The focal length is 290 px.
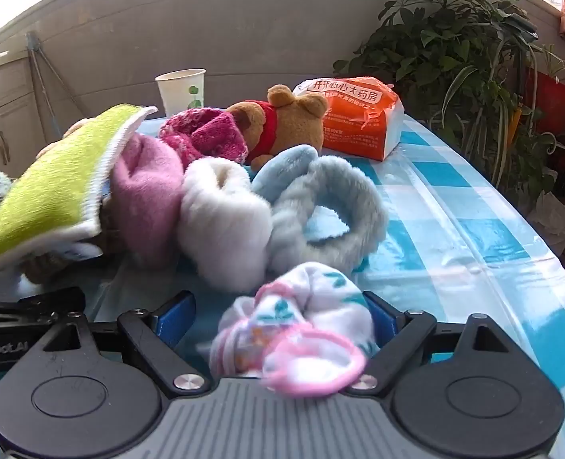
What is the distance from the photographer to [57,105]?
36.36 inches

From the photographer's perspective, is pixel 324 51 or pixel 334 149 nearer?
pixel 334 149

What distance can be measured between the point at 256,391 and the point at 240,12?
0.92 m

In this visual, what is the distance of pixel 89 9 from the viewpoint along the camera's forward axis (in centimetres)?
68.8

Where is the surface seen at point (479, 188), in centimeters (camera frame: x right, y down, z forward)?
(18.2, -3.7, 22.7)

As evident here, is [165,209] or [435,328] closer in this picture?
[435,328]

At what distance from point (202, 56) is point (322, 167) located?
0.85 meters

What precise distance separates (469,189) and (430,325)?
0.20 metres

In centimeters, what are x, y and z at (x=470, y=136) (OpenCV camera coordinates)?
(40.1, -19.6, 51.6)

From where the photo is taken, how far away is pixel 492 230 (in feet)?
0.58

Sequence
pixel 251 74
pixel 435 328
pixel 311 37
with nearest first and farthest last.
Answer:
1. pixel 435 328
2. pixel 311 37
3. pixel 251 74

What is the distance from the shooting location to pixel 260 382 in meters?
0.06

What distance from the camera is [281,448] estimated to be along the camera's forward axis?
4.0cm

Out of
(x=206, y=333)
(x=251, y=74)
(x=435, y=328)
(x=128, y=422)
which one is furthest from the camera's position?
(x=251, y=74)

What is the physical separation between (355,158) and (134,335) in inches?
9.36

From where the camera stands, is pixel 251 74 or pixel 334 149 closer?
pixel 334 149

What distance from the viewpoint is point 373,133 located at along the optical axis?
0.24 metres

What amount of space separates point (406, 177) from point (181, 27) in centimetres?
87.2

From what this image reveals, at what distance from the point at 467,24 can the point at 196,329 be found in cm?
73.2

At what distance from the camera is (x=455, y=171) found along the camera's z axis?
25.2 cm

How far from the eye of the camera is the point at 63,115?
0.95m

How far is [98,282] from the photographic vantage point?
0.14m

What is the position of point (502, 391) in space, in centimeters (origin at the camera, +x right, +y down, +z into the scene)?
(4.7, 3.5, 4.3)
